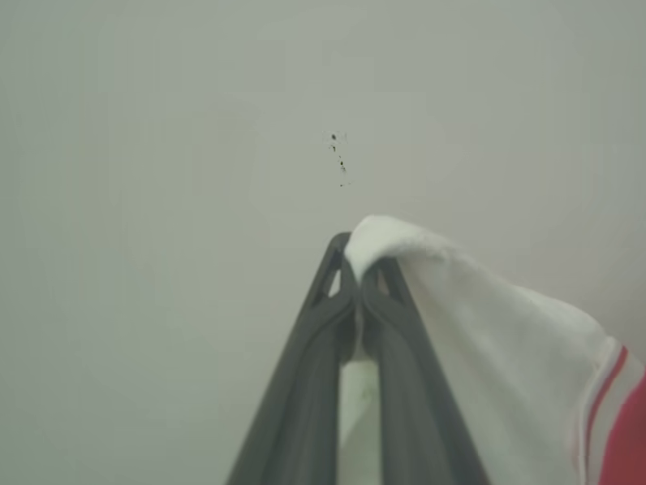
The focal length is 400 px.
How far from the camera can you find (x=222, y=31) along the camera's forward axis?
1.388 ft

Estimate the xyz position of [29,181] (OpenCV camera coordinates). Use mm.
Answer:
(-314, -66, 454)

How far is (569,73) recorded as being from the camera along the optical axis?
43.4 cm

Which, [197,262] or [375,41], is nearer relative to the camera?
[375,41]

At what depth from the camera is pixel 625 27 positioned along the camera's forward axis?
414mm

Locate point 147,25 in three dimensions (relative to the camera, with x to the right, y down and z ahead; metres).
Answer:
(-0.186, -0.230, 0.424)

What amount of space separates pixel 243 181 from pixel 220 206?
3.9cm

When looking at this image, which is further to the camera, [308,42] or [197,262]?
[197,262]

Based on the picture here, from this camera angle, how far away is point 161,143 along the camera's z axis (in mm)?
445

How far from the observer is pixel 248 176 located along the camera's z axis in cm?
46.0

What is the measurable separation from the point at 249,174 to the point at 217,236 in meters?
0.080

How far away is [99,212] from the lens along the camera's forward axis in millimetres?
466

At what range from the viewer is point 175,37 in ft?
1.395

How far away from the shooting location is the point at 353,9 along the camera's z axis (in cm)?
41.9

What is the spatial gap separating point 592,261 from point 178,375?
0.573 m

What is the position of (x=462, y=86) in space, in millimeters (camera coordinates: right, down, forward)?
(165, -184, 440)

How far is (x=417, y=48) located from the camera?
1.408 feet

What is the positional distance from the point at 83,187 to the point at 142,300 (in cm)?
14.0

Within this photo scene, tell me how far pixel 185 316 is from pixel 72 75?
0.940 ft

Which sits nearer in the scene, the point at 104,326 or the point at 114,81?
the point at 114,81

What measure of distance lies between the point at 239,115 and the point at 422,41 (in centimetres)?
22.3
